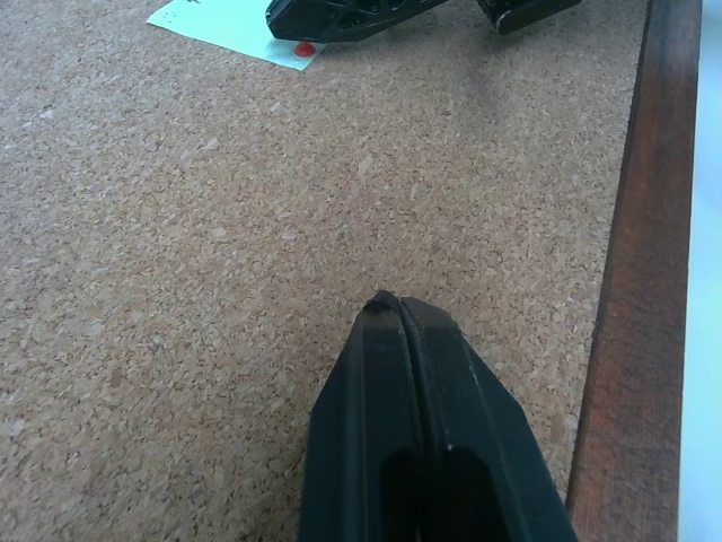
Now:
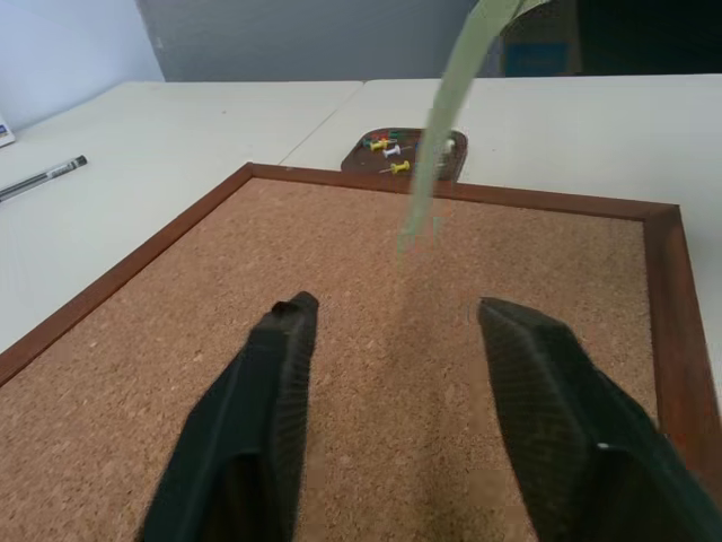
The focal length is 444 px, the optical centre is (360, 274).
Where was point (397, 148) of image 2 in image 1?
out of view
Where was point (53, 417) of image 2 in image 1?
out of view
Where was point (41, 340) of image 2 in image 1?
out of view
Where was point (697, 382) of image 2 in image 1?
[668, 166]
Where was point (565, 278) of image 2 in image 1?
[536, 46]
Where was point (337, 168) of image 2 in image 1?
out of view
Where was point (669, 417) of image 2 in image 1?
[626, 202]
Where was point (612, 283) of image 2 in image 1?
[592, 56]
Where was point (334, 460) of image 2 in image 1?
[206, 230]
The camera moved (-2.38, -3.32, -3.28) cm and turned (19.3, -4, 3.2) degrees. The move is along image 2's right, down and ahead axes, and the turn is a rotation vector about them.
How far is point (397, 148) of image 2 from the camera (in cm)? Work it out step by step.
In image 1: out of view, so can't triangulate
Estimated depth ≈ 34.6 cm
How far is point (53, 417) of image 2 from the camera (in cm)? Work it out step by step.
In image 1: out of view, so can't triangulate
Estimated depth ≈ 17.9 cm
